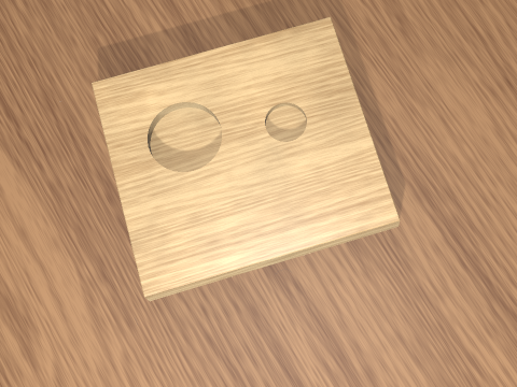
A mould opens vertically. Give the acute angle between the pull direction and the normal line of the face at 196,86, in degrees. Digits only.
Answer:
0
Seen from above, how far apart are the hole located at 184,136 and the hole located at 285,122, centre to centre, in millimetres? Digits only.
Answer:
70
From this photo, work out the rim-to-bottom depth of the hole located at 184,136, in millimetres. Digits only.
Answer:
10
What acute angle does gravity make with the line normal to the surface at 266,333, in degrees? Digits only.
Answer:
0
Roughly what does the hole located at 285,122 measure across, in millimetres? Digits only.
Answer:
29
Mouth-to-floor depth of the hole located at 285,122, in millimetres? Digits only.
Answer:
6
